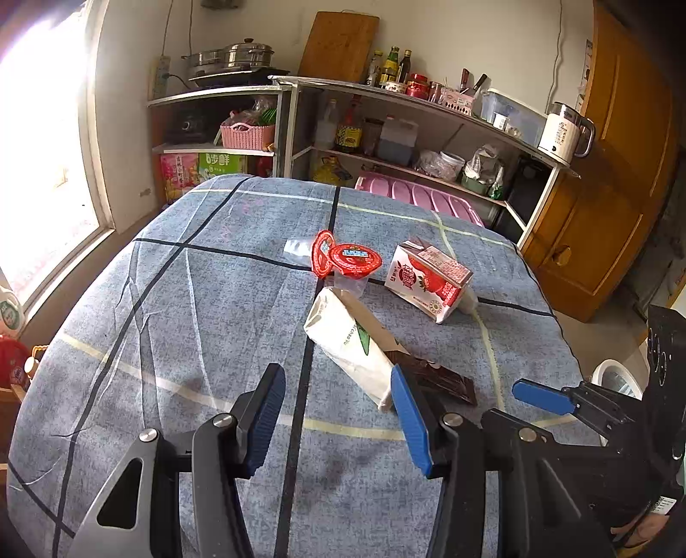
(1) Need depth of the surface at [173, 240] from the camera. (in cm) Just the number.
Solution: 26.4
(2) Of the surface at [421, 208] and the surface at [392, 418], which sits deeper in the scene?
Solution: surface at [421, 208]
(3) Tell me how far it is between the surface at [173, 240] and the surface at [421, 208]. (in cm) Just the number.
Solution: 38.2
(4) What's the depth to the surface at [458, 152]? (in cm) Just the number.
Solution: 108.1
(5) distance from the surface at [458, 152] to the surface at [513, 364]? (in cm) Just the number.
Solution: 125.8
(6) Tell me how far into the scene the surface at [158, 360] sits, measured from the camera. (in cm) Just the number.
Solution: 16.5
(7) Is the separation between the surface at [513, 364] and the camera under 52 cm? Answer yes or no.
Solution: Yes
